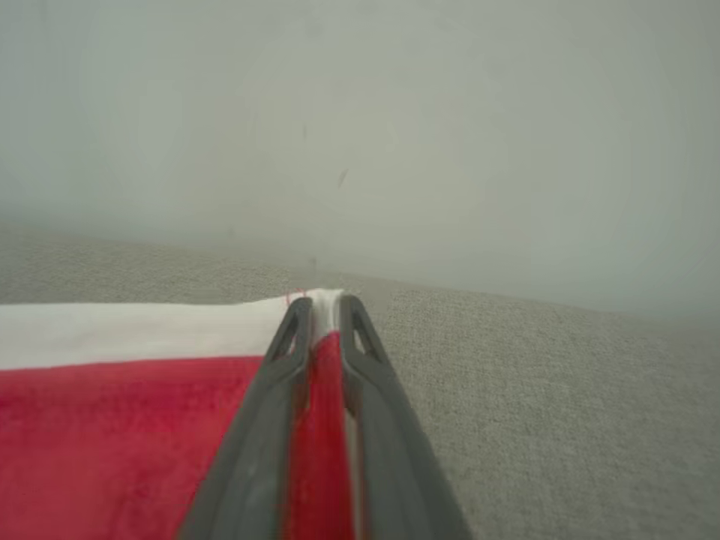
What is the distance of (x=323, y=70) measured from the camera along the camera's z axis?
0.956 feet

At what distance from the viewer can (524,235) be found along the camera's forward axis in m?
0.321

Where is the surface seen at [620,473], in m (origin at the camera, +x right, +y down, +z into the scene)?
(0.072, 0.056, 0.097)

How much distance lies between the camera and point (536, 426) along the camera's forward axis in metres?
0.110

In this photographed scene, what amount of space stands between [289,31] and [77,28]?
0.651 feet

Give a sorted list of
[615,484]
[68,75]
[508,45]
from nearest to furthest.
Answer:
1. [615,484]
2. [508,45]
3. [68,75]

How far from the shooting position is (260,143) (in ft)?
1.081

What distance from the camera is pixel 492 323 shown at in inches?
6.19

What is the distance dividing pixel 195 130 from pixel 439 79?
0.709ft

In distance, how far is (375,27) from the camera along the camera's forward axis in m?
0.271

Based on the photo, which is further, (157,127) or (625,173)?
(157,127)

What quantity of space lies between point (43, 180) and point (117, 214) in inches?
3.80

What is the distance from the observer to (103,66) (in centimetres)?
32.3

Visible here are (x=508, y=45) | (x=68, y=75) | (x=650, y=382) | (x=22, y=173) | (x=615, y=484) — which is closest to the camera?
(x=615, y=484)

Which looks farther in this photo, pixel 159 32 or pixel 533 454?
pixel 159 32

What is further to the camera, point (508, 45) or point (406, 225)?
point (406, 225)

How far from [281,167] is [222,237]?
0.356ft

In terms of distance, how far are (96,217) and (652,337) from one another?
509mm

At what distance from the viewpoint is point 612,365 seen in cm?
13.7

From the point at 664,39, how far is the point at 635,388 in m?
0.240

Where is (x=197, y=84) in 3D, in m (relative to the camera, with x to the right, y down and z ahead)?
(-0.139, -0.159, 0.315)

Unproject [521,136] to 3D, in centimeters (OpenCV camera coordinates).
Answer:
(12.1, -10.0, 28.7)

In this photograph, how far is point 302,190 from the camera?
344 millimetres
